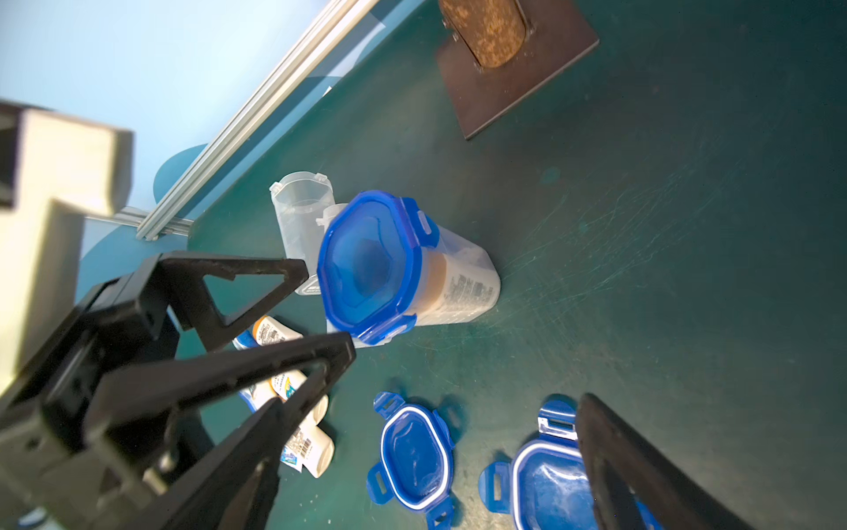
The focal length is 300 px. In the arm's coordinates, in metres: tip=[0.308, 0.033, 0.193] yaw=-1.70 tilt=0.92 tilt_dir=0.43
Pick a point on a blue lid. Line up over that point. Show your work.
Blue lid: at (367, 266)
Going straight down, the gripper lands at: (556, 370)
Offset right in the picture ≈ -0.076 m
Offset up in the picture ≈ 0.064 m
Picture right, in the arm's axes = (cos(yaw), sin(yaw)) = (cos(-1.70), sin(-1.70)) = (-0.129, -0.992)
Picture up, in the arm's axes = (-sin(yaw), cos(yaw)) = (0.992, -0.129)
Move = offset right * picture right + offset up * picture up = -0.076 * (-0.129, -0.992) + 0.064 * (0.992, -0.129) = (0.073, 0.067) m
New position = tip + move = (0.308, 0.033) + (0.073, 0.067) = (0.381, 0.100) m
Length of the move = sqrt(0.073^2 + 0.067^2) = 0.099 m
Already lined up (within 0.02 m)? 0.099 >= 0.02, so no
